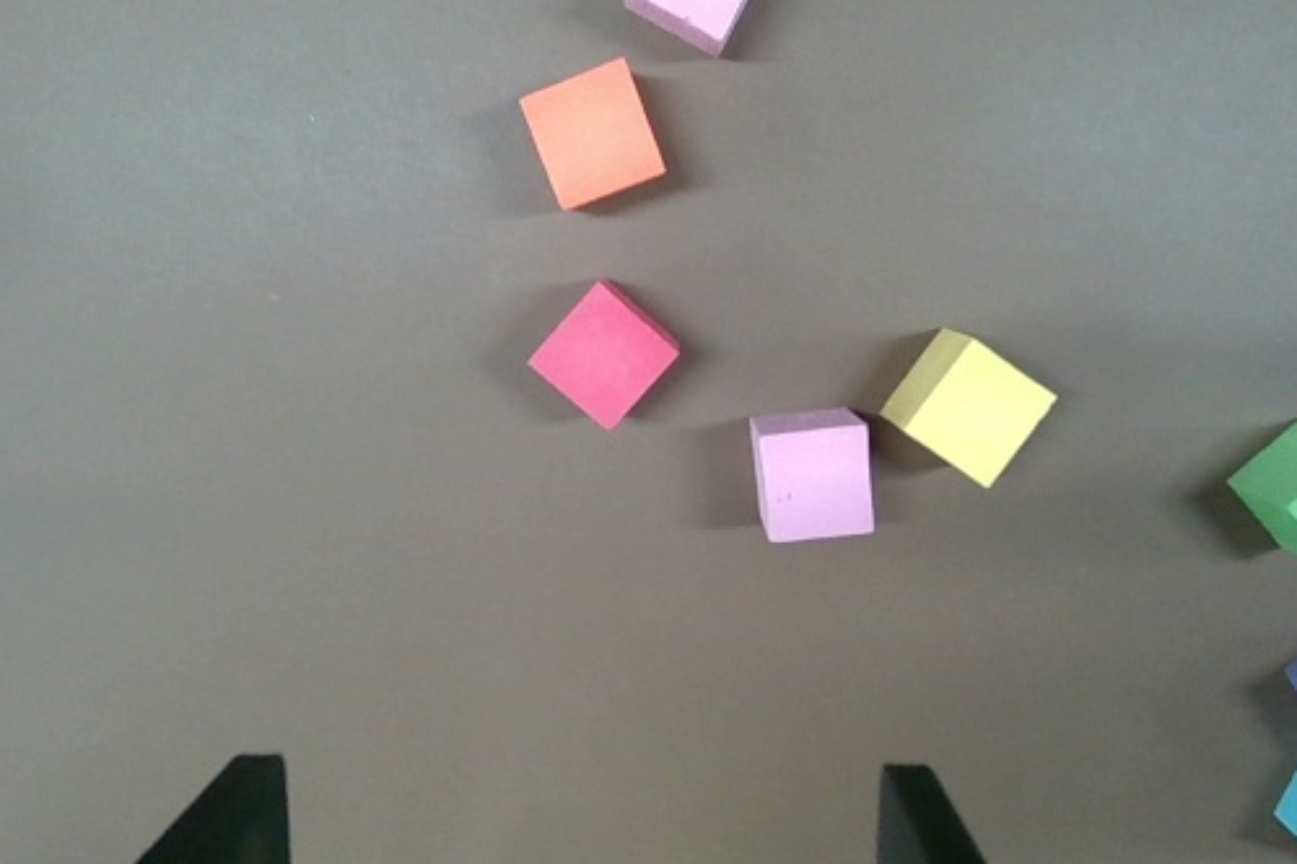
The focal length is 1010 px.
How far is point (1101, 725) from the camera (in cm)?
66.0
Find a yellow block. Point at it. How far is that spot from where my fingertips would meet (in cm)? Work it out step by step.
Where the fingertips would meet: pixel (585, 816), depth ≈ 16.4 cm
Yellow block: pixel (966, 400), depth ≈ 55.4 cm
Forward = object depth - fingertip depth = 55.4 - 16.4 = 39.0 cm
Right of the fingertips ≈ 18.5 cm
Down from the fingertips ≈ -8.2 cm
Total distance = sqrt(forward^2 + right^2 + down^2) = sqrt(39.0^2 + 18.5^2 + (-8.2)^2) = 43.9 cm
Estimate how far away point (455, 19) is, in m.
0.57
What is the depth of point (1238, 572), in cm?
63.7
